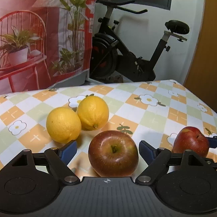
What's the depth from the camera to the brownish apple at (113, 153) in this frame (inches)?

5.0 inches

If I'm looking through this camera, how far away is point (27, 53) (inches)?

23.6 inches

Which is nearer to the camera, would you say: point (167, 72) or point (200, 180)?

Point (200, 180)

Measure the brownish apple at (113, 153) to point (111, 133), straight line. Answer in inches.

1.0 inches

